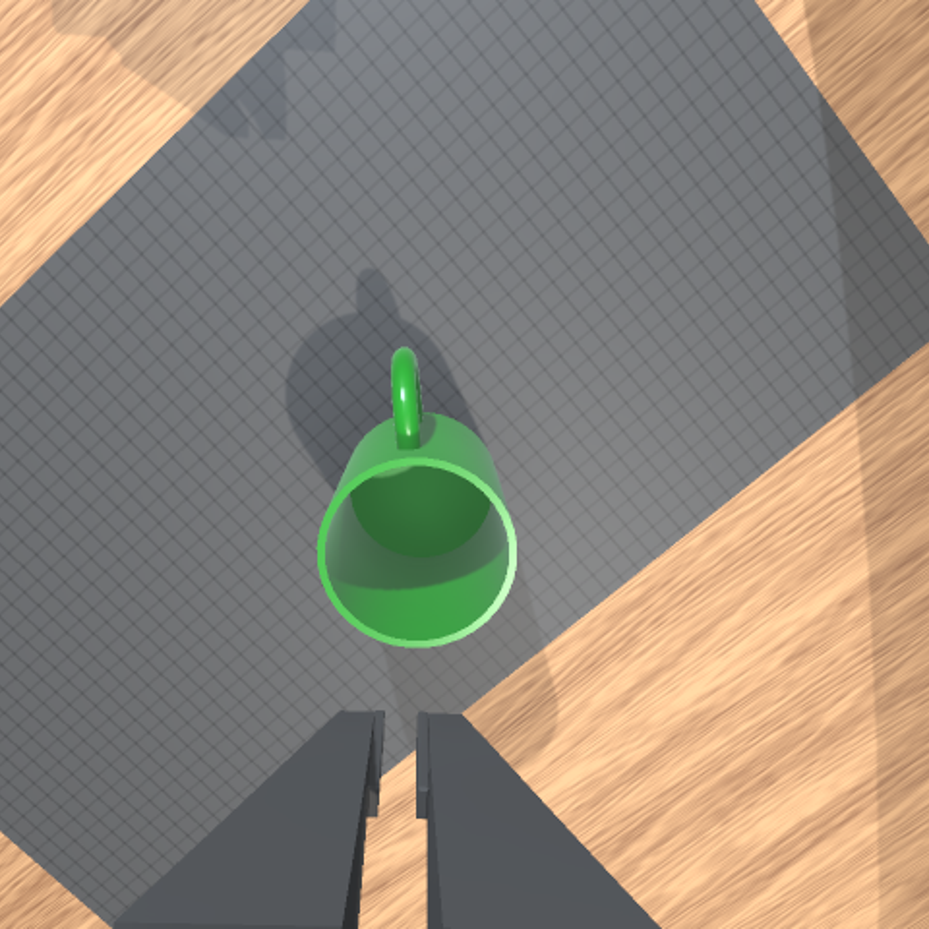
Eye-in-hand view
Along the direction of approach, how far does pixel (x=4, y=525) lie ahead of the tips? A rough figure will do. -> 27 centimeters
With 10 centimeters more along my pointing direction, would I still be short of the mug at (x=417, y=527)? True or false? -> True
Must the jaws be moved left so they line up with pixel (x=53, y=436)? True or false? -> True
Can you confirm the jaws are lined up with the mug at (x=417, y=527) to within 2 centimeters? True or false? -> False
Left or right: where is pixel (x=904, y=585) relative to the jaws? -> Right
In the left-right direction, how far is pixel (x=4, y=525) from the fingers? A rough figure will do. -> Left by 21 centimeters
